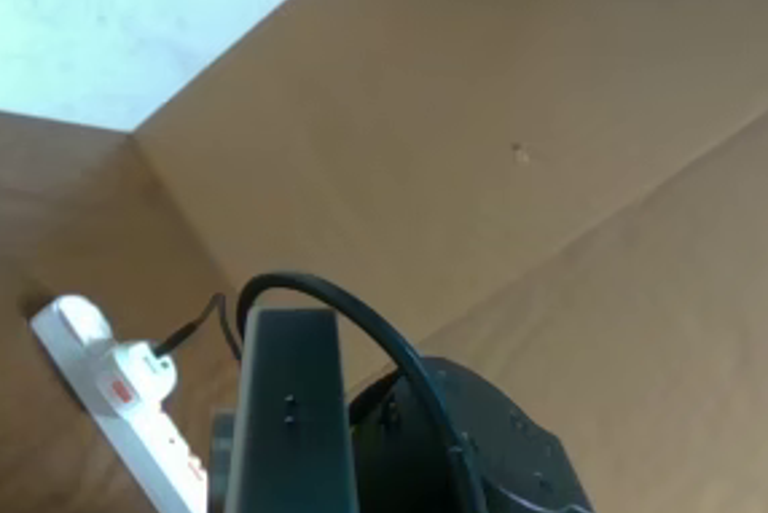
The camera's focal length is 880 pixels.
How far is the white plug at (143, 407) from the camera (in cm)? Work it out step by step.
Physical size ≈ 6.1 cm
Opposite edges: (106, 434), (172, 387)
Size in pixels = sqrt((172 - 106)^2 + (434 - 387)^2) = 81 px
Depth = focal length * physical size / size in pixels = 880 * 6.1 / 81 = 66.3 cm
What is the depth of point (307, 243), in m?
1.030
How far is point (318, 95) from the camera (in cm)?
101.0
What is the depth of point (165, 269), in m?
0.943
